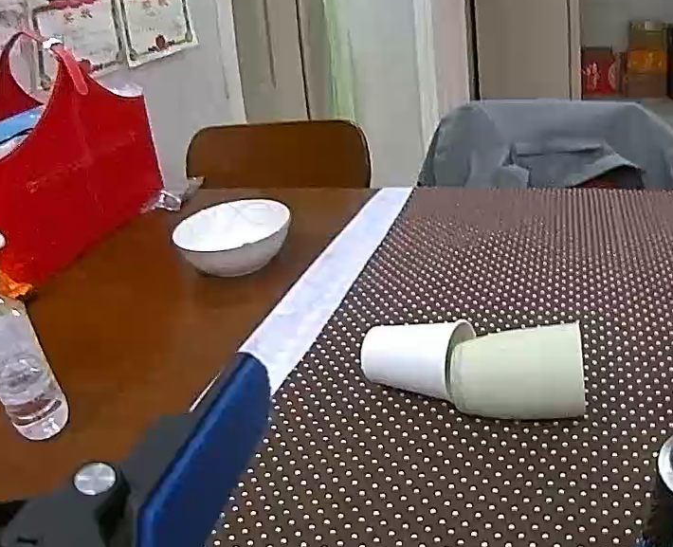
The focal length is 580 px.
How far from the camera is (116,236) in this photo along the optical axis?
0.977 metres

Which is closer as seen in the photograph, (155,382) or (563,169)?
(155,382)

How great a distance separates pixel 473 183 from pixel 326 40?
155.1cm

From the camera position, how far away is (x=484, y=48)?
3739 millimetres

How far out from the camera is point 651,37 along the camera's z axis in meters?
4.089

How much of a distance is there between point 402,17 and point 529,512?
2.355m

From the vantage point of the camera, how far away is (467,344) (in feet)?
1.528

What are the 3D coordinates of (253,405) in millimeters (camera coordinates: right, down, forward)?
(-17, 27, 116)

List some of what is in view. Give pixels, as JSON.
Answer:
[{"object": "white bowl", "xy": [232, 234]}]

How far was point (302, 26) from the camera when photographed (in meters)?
2.411

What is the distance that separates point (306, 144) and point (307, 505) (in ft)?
2.876

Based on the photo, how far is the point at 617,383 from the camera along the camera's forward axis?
47.4 cm

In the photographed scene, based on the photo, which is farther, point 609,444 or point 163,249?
point 163,249

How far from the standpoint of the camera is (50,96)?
0.826 metres

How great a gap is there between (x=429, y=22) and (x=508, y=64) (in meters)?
1.608

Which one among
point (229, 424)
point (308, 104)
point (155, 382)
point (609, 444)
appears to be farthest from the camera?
point (308, 104)

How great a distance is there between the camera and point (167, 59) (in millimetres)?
1410

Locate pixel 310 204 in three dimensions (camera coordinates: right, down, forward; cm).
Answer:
(-4.5, -11.5, 98.6)
